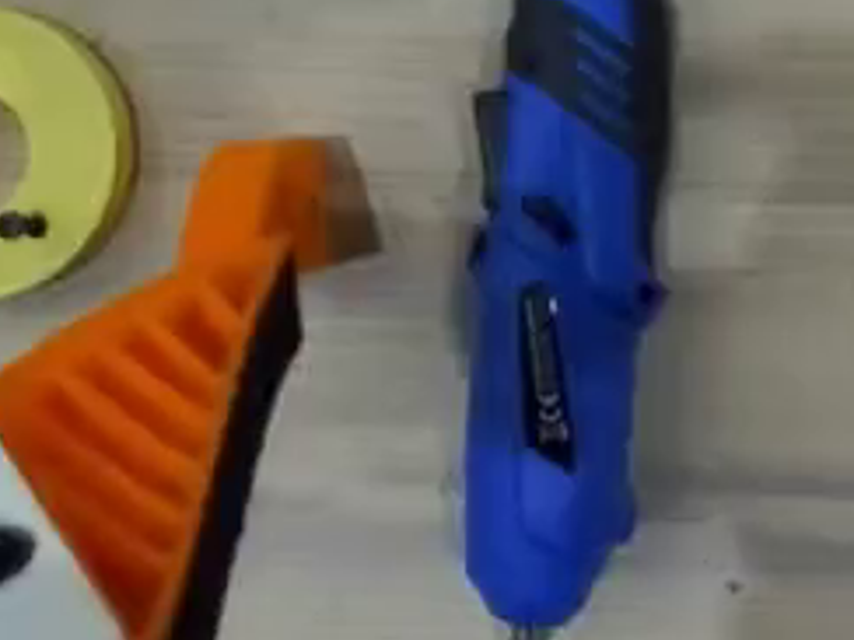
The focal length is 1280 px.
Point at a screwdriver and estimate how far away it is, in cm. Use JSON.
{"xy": [579, 110], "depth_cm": 34.8}
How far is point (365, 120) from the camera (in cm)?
39.0
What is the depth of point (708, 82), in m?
0.384
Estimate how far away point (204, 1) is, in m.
0.391
